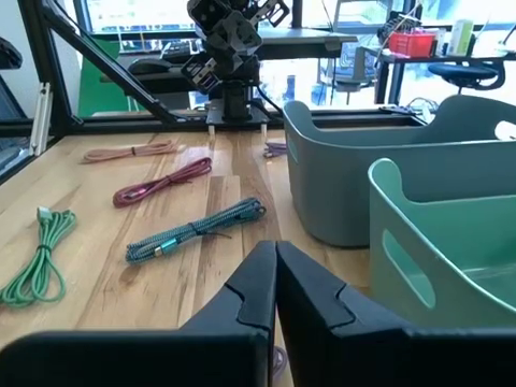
Query: Sideways distance, fingertips to the green bin seen at (476, 258)? Give it in m. No need to be exact.
Result: 0.20 m to the right.
Query: Up or down relative to the camera picture to get the arm pointing at the green bin seen at (476, 258)?
Result: Down.
Query: Given the gripper's current pointing direction, how far ahead of the fingertips is the green bin seen at (476, 258)? Give it in m. No need to be exact.
Result: Around 0.18 m.
